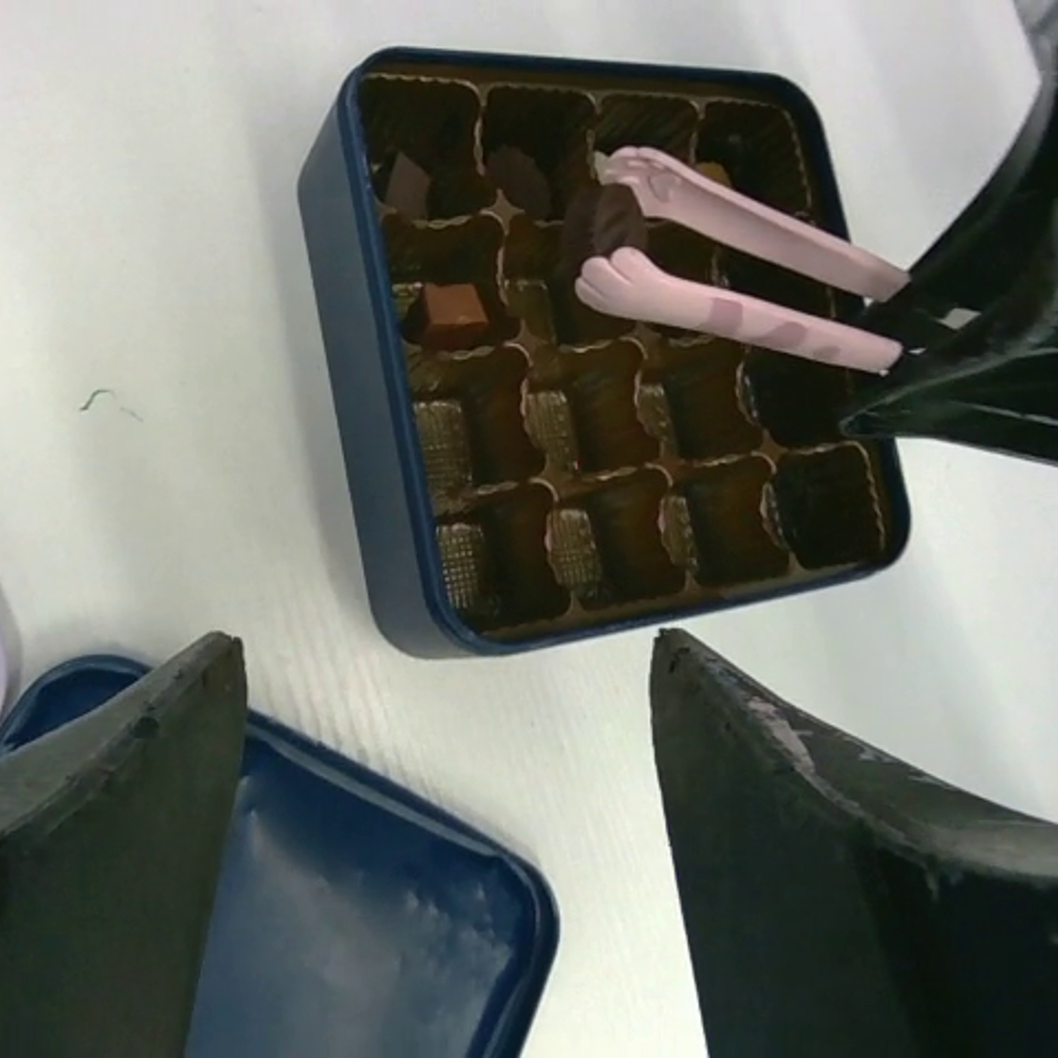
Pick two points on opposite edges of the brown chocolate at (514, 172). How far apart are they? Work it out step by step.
Real span: about 2.8 cm
Edge pixels: (495, 150), (548, 212)
Span in the image = sqrt((548 - 495)^2 + (212 - 150)^2) = 82 px
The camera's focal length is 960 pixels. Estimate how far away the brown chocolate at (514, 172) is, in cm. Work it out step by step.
Depth = focal length * real span / span in the image = 960 * 2.8 / 82 = 32.8 cm
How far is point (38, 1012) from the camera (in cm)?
7.5
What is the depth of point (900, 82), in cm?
45.8
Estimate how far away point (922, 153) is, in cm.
45.6
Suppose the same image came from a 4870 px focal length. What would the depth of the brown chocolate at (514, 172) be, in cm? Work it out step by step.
Depth = focal length * real span / span in the image = 4870 * 2.8 / 82 = 166.3 cm
